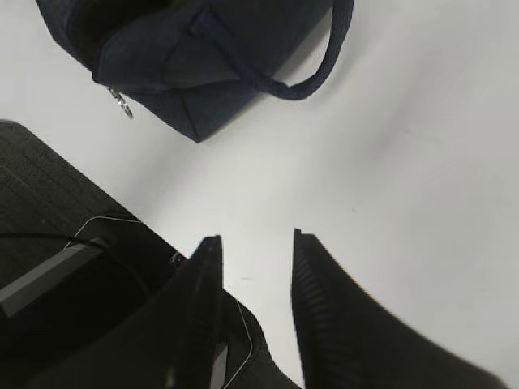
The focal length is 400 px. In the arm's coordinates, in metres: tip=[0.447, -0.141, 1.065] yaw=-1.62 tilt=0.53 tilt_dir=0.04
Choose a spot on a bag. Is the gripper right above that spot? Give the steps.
Bag: pixel (193, 60)
Going straight down, the gripper lands at: (267, 232)
Error right in the image ≈ -0.045 m
Error up in the image ≈ 0.115 m
Image right, in the arm's axes = (cos(yaw), sin(yaw)) = (cos(-1.62), sin(-1.62)) = (-0.049, -0.999)
Image up, in the arm's axes = (-sin(yaw), cos(yaw)) = (0.999, -0.049)
Move = error right · image right + error up · image up = -0.045 · (-0.049, -0.999) + 0.115 · (0.999, -0.049) = (0.117, 0.039) m
Target = tip + move = (0.447, -0.141) + (0.117, 0.039) = (0.564, -0.102) m
Distance to move = √(0.117² + 0.039²) = 0.123 m
Lined up (within 0.02 m)? 0.123 ≥ 0.02, so no
